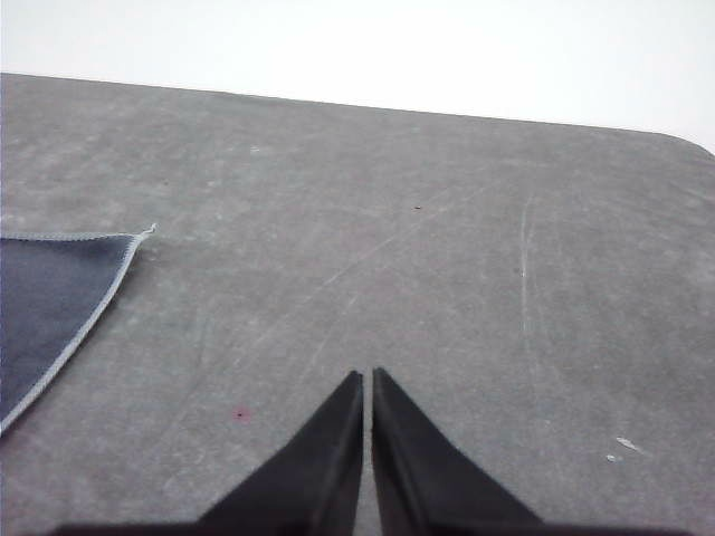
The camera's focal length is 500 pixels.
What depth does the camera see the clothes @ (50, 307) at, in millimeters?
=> 302 mm
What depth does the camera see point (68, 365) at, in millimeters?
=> 269 mm
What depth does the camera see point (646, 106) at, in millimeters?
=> 685 mm
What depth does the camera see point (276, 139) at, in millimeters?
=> 566 mm
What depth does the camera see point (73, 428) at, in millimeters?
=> 237 mm
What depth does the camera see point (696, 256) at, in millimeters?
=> 418 mm
